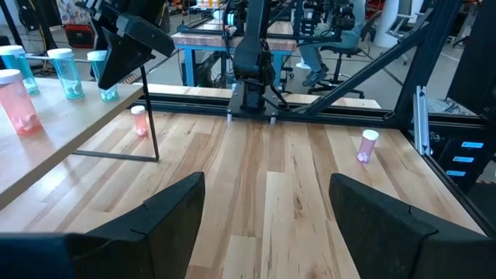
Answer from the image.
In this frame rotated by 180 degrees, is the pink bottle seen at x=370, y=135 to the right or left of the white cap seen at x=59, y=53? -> left
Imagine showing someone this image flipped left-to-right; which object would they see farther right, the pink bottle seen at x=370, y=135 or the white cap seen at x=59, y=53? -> the white cap
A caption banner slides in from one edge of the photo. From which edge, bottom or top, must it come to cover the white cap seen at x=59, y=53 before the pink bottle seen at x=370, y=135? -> top
